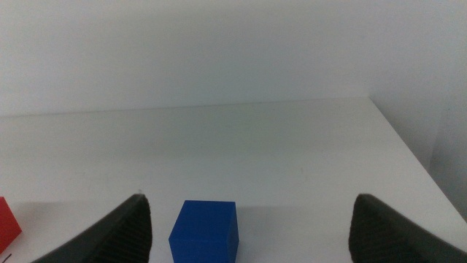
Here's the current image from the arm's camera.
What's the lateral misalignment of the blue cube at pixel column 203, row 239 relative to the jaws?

31mm left.

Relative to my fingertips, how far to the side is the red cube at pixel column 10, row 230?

244mm left or so.

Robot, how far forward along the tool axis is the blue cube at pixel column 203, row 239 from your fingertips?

126mm forward.

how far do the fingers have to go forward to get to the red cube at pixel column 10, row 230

Around 191mm to go.

